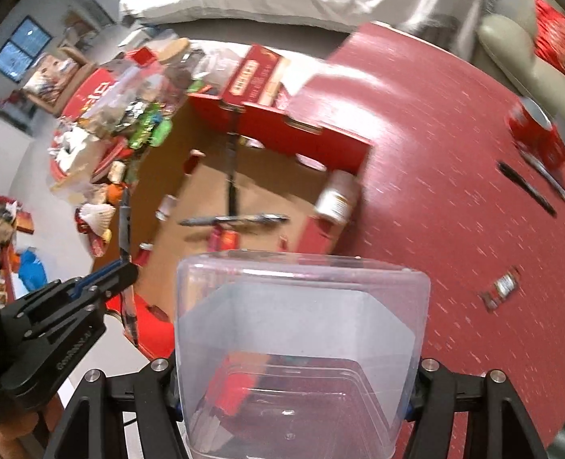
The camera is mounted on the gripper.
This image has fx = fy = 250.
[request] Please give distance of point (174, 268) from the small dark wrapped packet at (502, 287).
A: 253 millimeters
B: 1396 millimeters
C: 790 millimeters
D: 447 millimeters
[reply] D
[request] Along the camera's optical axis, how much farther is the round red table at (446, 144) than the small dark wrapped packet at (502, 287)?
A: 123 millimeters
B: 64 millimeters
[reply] B
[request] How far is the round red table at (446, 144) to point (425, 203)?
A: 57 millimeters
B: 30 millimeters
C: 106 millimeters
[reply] C
